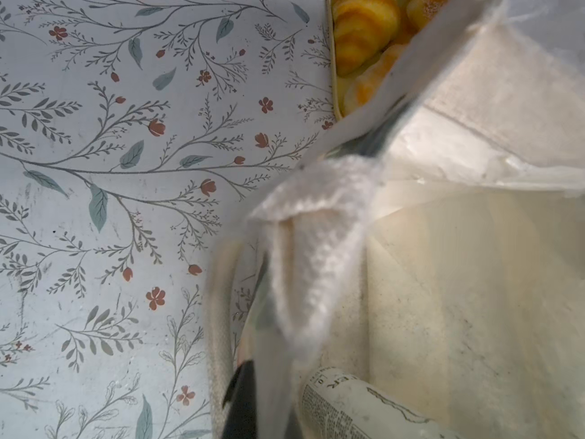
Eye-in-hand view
Could you check which is nearer to the camera, the surface at <103, 378> or the surface at <157, 77>? -> the surface at <103, 378>
The surface at <291, 138> is how far from the camera? -> 326mm
Compute the depth of the surface at <24, 361> in camera coordinates. -> 217mm
How much distance separates the camera from the surface at <49, 98>? -> 250mm
